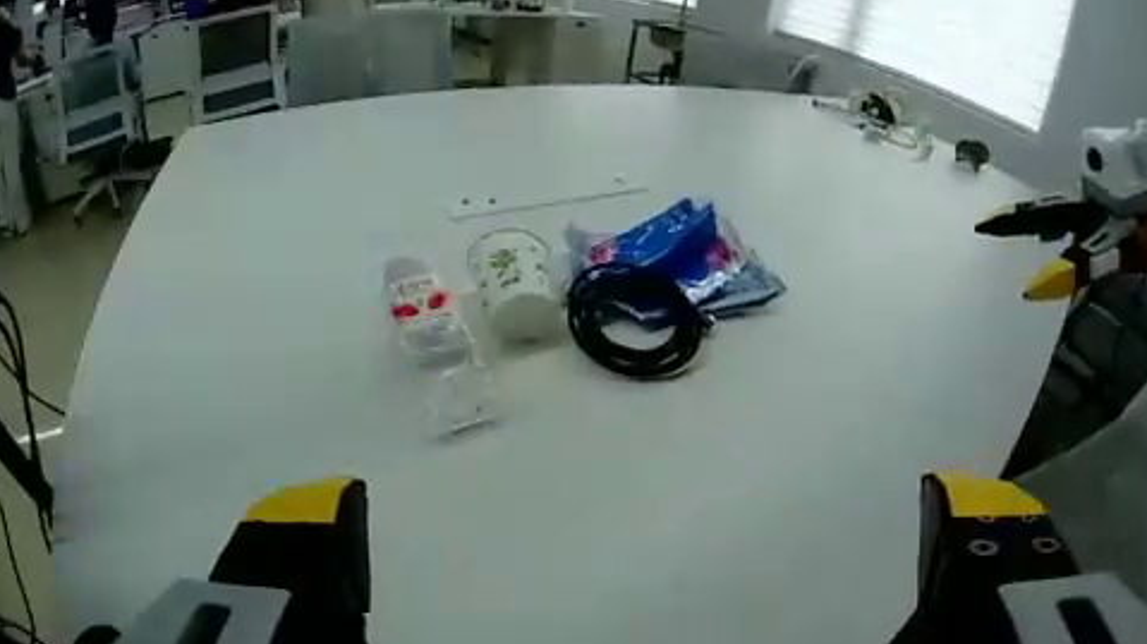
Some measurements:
grip width for the small white cup at pixel column 511, row 257 (cm):
6.0
real length of the small white cup at pixel column 511, row 257 (cm):
9.5
distance camera to the small white cup at pixel column 511, row 257 (cm):
40.2
